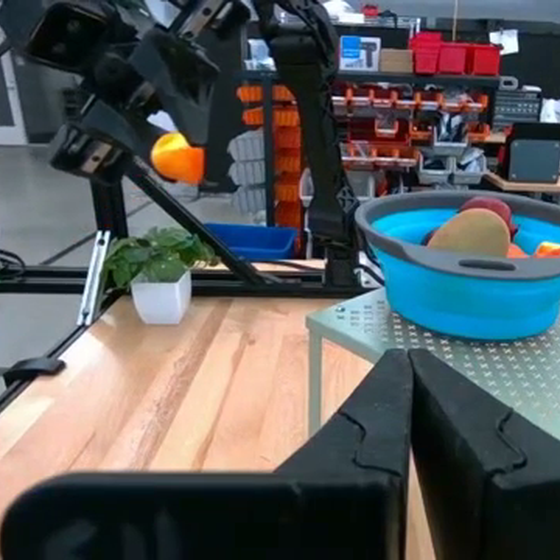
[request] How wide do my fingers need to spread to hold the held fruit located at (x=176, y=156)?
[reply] 1.4 inches
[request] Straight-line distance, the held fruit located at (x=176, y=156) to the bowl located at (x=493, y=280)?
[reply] 8.6 inches
